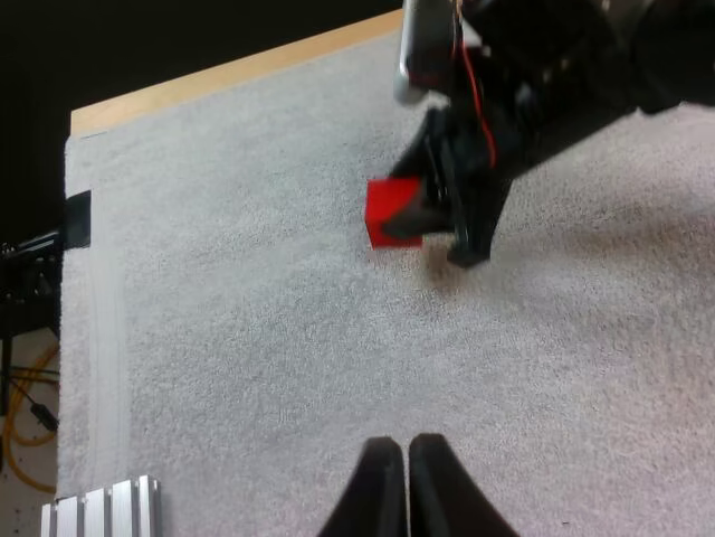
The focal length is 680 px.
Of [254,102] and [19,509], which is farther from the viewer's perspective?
[19,509]

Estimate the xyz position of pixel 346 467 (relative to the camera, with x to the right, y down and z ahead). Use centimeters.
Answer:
(-1.6, 12.5, 45.9)

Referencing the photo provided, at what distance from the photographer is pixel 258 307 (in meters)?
0.549

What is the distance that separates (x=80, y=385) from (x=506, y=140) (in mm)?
372

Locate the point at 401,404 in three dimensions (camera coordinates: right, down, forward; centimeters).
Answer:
(2.1, 8.7, 47.8)

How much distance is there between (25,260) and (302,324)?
1.028 feet

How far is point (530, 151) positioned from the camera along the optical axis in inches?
16.10

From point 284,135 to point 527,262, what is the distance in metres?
0.277

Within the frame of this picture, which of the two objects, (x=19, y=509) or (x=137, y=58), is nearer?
(x=137, y=58)

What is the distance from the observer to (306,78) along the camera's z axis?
706 mm

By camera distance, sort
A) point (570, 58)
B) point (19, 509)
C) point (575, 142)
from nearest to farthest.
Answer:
1. point (570, 58)
2. point (575, 142)
3. point (19, 509)

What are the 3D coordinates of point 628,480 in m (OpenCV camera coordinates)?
(0.158, 0.123, 0.422)

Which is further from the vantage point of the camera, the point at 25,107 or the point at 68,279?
the point at 25,107

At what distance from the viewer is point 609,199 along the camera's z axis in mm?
547

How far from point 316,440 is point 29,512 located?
3.320 feet

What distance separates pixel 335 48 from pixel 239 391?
0.401 meters

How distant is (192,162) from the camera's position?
66.6 cm

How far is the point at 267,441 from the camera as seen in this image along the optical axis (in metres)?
0.480

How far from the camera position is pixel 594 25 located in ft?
1.173

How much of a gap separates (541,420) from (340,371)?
0.146 m

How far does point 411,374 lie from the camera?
1.607 feet

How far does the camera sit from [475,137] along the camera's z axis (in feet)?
1.392

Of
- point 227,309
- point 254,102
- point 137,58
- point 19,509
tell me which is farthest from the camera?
point 19,509
